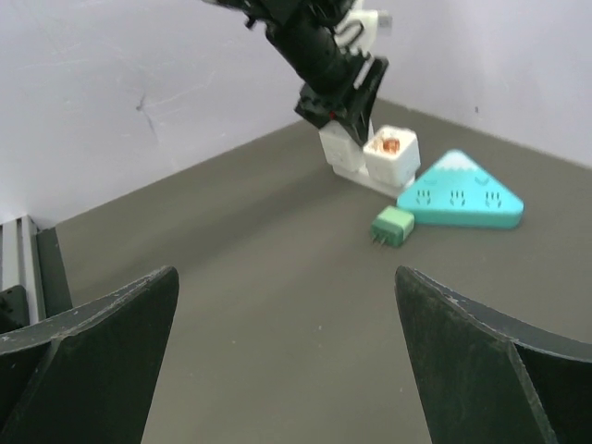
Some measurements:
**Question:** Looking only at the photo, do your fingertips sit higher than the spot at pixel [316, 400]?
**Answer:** Yes.

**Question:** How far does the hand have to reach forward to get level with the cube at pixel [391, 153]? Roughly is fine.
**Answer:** 300 mm.

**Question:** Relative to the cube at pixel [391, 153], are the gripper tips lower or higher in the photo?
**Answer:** Lower.

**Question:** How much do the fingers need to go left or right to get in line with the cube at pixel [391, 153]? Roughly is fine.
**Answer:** 132 mm right.

